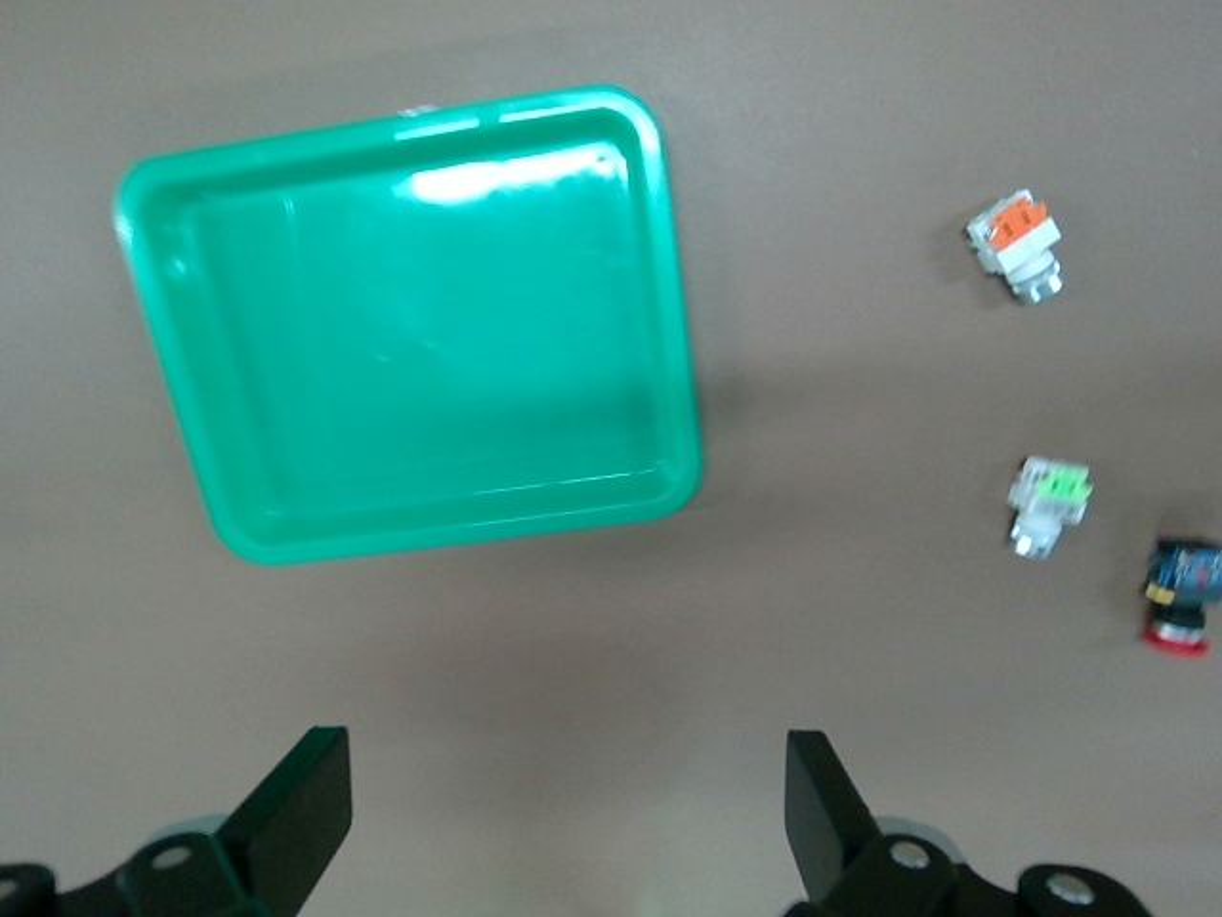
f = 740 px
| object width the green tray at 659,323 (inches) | 13 |
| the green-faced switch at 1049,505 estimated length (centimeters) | 7 |
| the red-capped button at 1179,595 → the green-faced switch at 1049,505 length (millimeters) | 116 |
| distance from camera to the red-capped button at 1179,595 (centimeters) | 49 |
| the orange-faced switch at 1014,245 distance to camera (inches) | 17 |
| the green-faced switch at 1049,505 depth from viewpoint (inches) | 19 |
